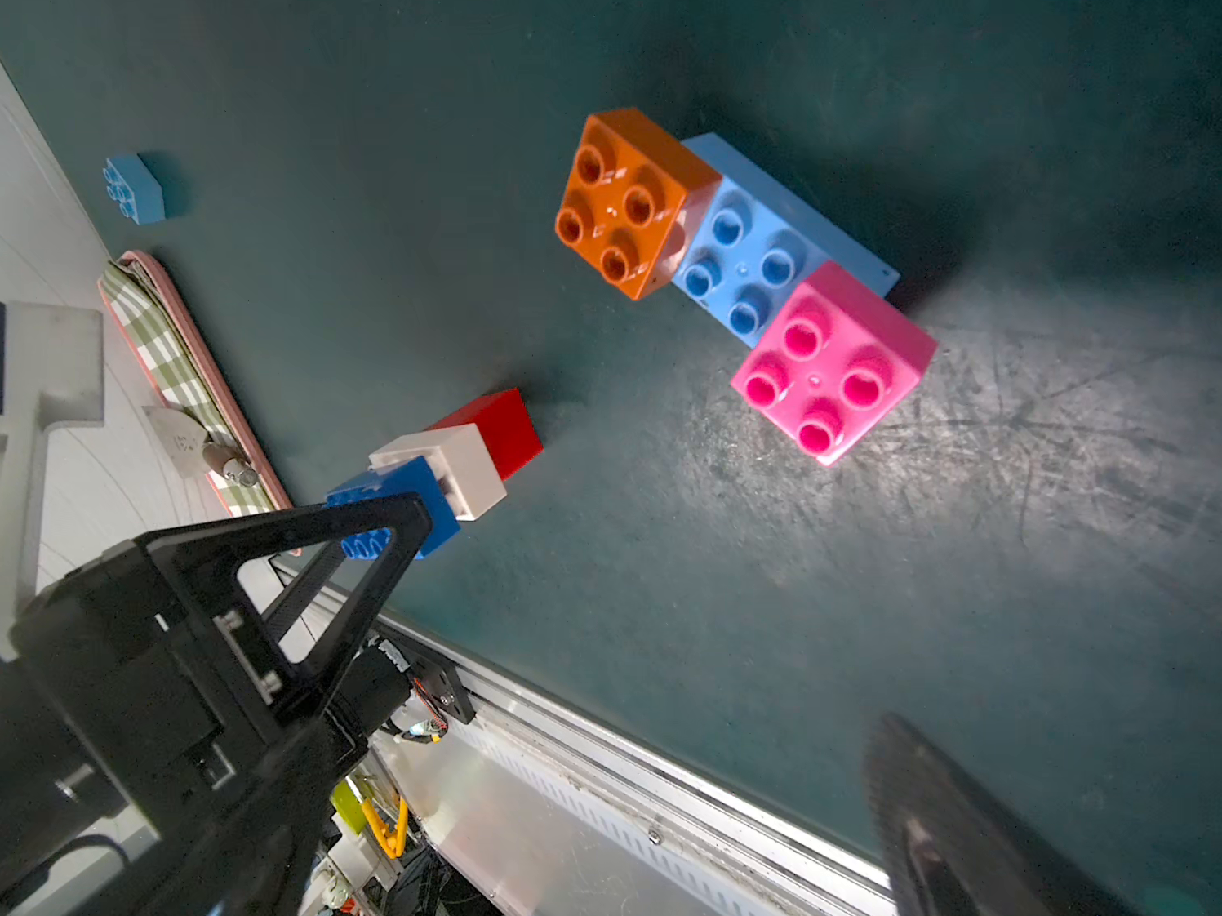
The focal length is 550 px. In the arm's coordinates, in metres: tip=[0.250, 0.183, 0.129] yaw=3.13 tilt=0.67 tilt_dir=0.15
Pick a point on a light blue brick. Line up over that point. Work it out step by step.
Light blue brick: pixel (764, 242)
Going straight down, the gripper lands at: (821, 442)
Gap right in the image ≈ -0.022 m
Gap up in the image ≈ 0.060 m
Image right, in the arm's axes = (cos(yaw), sin(yaw)) = (cos(3.13), sin(3.13)) = (-1.000, 0.012)
Image up, in the arm's axes = (-sin(yaw), cos(yaw)) = (-0.012, -1.000)
Move = gap right × image right + gap up × image up = -0.022 × (-1.000, 0.012) + 0.060 × (-0.012, -1.000) = (0.021, -0.060) m
New position = tip + move = (0.250, 0.183) + (0.021, -0.060) = (0.271, 0.123) m
Distance to move = √(0.021² + (-0.060)²) = 0.064 m
Lined up to begin with (within 0.02 m)? 0.064 ≥ 0.02, so no
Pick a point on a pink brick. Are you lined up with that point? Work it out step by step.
Pink brick: pixel (841, 357)
Going straight down, the gripper lands at: (821, 442)
Gap right in the image ≈ 0.007 m
Gap up in the image ≈ 0.043 m
Image right, in the arm's axes = (cos(yaw), sin(yaw)) = (cos(3.13), sin(3.13)) = (-1.000, 0.012)
Image up, in the arm's axes = (-sin(yaw), cos(yaw)) = (-0.012, -1.000)
Move = gap right × image right + gap up × image up = 0.007 × (-1.000, 0.012) + 0.043 × (-0.012, -1.000) = (-0.008, -0.043) m
New position = tip + move = (0.250, 0.183) + (-0.008, -0.043) = (0.242, 0.140) m
Distance to move = √((-0.008)² + (-0.043)²) = 0.044 m
Lined up (within 0.02 m)? 0.044 ≥ 0.02, so no
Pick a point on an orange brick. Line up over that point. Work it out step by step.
Orange brick: pixel (639, 188)
Going straight down, the gripper lands at: (821, 442)
Gap right in the image ≈ -0.045 m
Gap up in the image ≈ 0.072 m
Image right, in the arm's axes = (cos(yaw), sin(yaw)) = (cos(3.13), sin(3.13)) = (-1.000, 0.012)
Image up, in the arm's axes = (-sin(yaw), cos(yaw)) = (-0.012, -1.000)
Move = gap right × image right + gap up × image up = -0.045 × (-1.000, 0.012) + 0.072 × (-0.012, -1.000) = (0.044, -0.073) m
New position = tip + move = (0.250, 0.183) + (0.044, -0.073) = (0.294, 0.110) m
Distance to move = √(0.044² + (-0.073)²) = 0.085 m
Lined up to begin with (within 0.02 m)? 0.085 ≥ 0.02, so no
